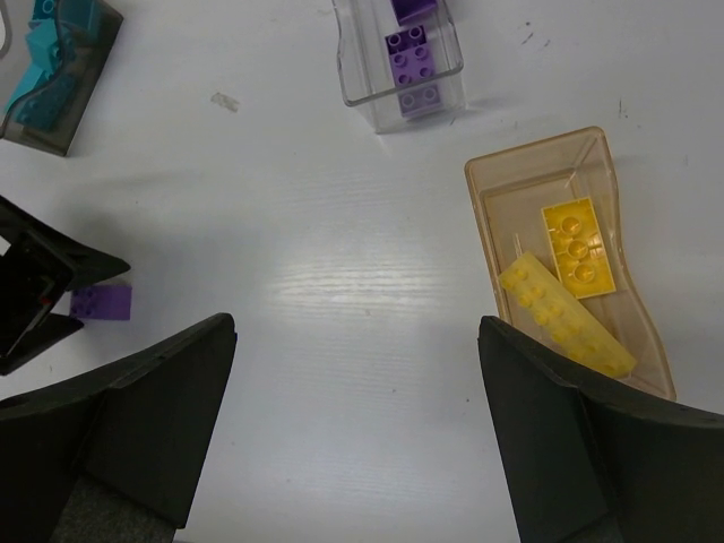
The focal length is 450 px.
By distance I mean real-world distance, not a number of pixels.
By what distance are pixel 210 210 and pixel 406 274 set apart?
0.184 meters

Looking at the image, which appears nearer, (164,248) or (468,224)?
(468,224)

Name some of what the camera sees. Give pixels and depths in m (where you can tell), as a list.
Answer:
- clear tub [354,68]
- purple lego [98,302]: 0.396 m
- amber tub [499,215]: 0.324 m

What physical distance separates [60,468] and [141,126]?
0.424m

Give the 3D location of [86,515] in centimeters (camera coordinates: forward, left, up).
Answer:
(7.5, 4.9, -4.2)

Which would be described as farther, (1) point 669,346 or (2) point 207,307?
(2) point 207,307

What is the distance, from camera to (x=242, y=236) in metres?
0.380

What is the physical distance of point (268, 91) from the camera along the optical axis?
0.384 m

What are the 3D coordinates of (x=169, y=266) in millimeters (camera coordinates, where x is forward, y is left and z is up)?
(398, 183, 2)

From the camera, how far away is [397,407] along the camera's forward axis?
0.335 metres

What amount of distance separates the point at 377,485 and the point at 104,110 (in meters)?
0.429

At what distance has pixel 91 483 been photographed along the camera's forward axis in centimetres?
7.5

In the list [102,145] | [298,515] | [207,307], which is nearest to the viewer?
[298,515]

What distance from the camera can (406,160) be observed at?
0.346m

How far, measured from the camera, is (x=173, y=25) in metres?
0.417

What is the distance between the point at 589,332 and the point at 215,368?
0.230 m

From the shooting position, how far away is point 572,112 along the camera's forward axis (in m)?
0.316

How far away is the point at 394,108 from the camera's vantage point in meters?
0.352
